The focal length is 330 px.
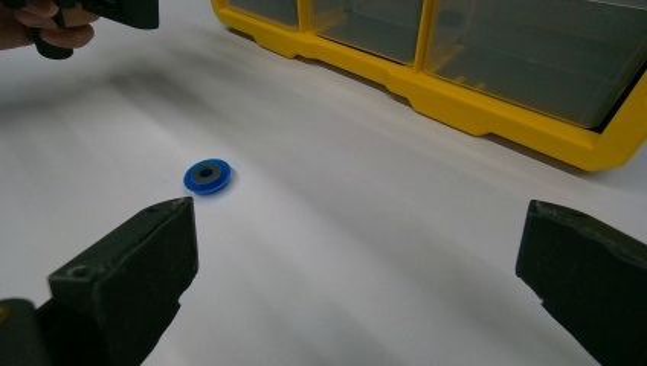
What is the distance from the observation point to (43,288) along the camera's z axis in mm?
168

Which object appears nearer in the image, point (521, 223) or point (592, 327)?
point (592, 327)

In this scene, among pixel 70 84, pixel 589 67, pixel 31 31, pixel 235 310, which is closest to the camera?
pixel 235 310

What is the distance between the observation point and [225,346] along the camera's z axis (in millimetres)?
144

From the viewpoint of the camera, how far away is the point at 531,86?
200mm

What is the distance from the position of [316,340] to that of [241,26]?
0.323m

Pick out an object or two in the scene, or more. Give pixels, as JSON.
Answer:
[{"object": "ring", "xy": [208, 176]}]

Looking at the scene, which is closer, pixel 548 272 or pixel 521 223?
pixel 548 272

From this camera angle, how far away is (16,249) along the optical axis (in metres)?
0.187

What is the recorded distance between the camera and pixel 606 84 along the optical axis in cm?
17.5

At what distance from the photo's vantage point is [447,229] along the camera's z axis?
7.00 inches

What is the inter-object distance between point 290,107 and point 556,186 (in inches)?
7.44

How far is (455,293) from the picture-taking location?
154mm

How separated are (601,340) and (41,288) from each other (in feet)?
0.742

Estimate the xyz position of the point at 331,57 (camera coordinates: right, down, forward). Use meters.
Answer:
(0.008, -0.109, 0.288)

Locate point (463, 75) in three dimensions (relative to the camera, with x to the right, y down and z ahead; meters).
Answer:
(0.096, -0.073, 0.226)

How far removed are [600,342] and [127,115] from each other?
31.4cm

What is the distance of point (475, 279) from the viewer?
0.157 metres
